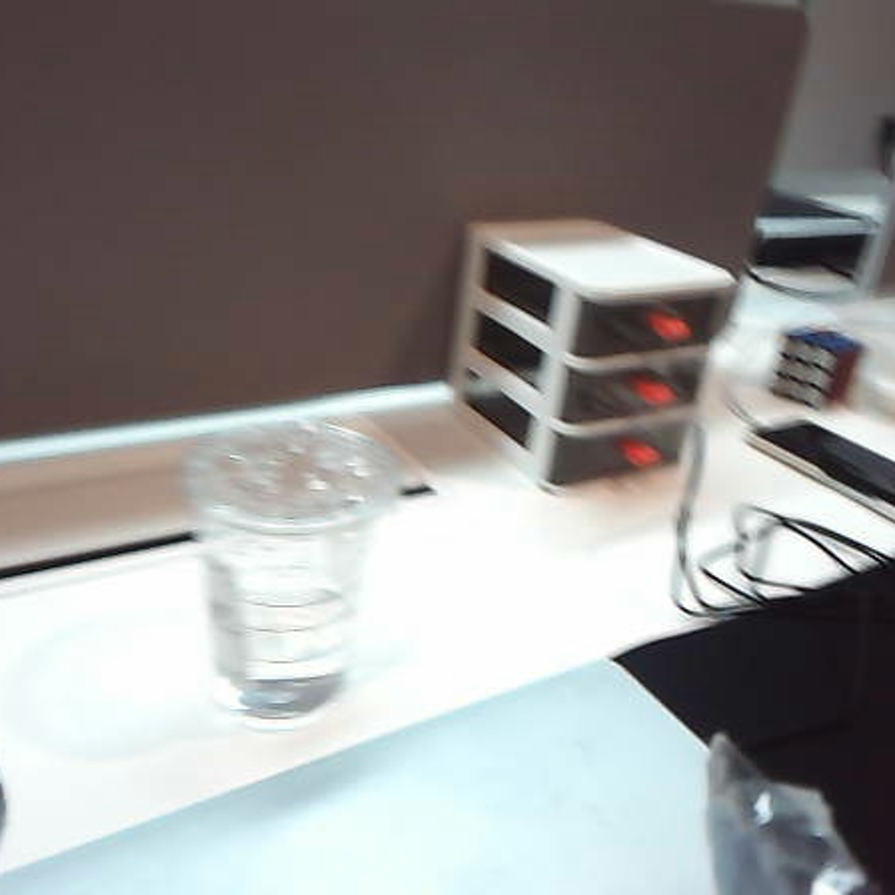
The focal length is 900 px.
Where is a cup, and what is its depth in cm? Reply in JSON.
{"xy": [282, 564], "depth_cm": 37.0}
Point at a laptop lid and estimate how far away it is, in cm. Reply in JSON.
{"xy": [444, 796], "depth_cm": 36.5}
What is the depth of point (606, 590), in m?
0.55
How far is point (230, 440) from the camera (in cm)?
40.5
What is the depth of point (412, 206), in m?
0.67
